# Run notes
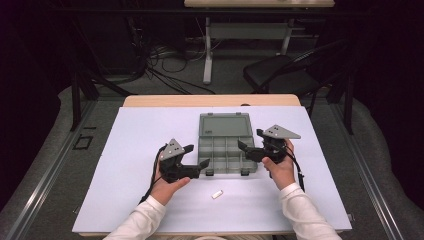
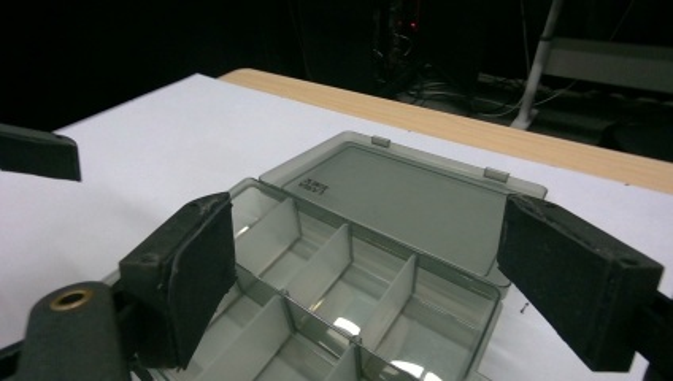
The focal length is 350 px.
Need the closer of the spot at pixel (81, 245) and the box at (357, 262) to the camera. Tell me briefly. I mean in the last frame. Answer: Pretty sure it's the box at (357, 262).
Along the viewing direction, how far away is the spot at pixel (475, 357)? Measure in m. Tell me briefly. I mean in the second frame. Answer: The spot at pixel (475, 357) sits about 0.156 meters away.
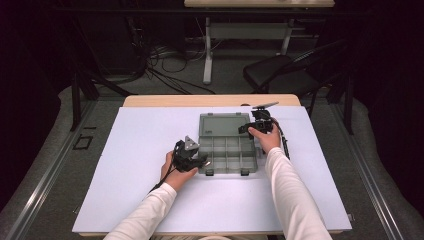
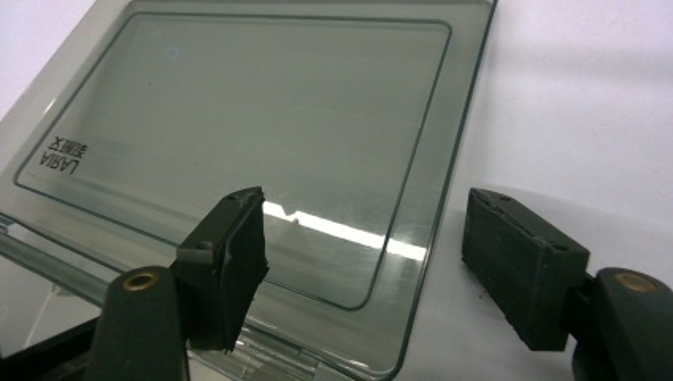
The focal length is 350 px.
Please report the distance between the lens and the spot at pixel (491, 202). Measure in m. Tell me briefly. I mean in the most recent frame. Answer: About 0.082 meters from the camera.
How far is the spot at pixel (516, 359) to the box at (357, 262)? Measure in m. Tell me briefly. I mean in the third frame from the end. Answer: That's roughly 0.110 meters.
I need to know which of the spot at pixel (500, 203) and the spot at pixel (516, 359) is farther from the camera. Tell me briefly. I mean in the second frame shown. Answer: The spot at pixel (500, 203) is further.
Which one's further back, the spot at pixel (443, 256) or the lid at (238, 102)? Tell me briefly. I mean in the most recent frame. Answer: It's the lid at (238, 102).
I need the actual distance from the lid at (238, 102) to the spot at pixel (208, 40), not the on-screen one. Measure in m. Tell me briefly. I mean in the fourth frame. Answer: Looks like 0.044 meters.
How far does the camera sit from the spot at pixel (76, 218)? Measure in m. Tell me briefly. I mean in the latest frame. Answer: About 0.163 meters from the camera.
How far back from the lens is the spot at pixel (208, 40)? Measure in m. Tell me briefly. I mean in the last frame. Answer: It's 0.169 meters away.
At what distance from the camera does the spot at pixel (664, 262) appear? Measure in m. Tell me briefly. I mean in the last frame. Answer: Roughly 0.092 meters.
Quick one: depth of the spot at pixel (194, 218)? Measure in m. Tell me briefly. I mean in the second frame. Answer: 0.080 meters, roughly.
